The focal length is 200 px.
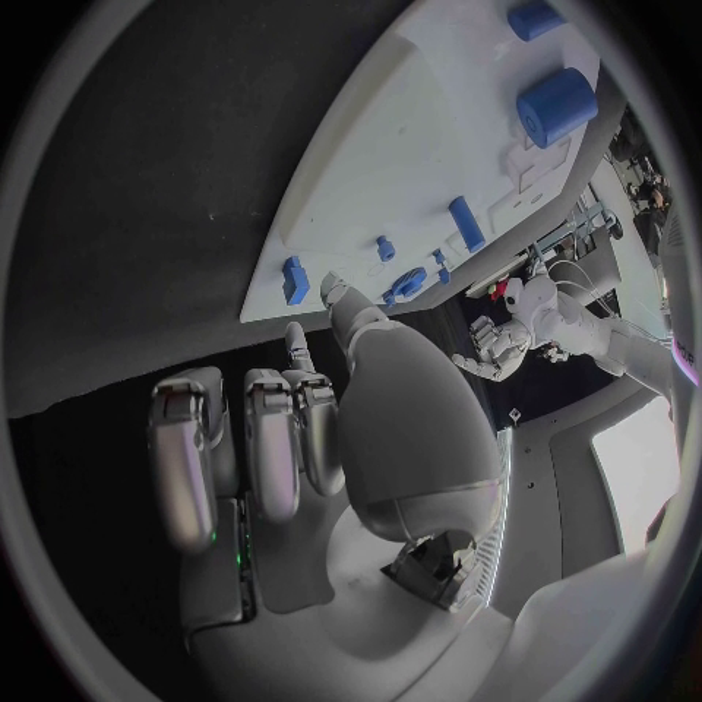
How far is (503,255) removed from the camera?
451 mm

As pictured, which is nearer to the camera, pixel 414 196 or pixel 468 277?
pixel 414 196

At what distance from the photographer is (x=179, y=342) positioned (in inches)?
6.62

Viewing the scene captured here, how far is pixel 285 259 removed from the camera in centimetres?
14.3

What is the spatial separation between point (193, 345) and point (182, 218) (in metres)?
0.154

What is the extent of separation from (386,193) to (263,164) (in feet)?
0.239

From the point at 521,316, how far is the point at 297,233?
41.2 cm

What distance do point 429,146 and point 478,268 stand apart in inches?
20.87

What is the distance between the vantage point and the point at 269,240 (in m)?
0.119

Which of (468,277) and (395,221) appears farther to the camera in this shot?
(468,277)

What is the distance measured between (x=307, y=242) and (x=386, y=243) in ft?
0.203

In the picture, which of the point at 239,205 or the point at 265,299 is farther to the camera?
the point at 265,299

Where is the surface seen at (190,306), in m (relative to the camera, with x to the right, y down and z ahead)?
(-0.134, -0.031, 0.138)

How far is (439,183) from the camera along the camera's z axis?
0.111 m

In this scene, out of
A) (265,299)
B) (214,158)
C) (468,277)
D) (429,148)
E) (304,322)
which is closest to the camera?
(214,158)

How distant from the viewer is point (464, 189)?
0.126 m

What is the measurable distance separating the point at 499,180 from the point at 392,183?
5.74 inches

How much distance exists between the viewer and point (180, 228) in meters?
0.080

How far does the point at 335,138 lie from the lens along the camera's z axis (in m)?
0.068

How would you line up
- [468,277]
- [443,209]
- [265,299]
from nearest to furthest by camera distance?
[443,209] < [265,299] < [468,277]

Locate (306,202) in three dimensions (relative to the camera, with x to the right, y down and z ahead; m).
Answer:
(-0.020, -0.062, 0.090)

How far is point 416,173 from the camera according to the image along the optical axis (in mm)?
97

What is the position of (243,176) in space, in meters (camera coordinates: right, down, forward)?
(-0.053, -0.073, 0.079)
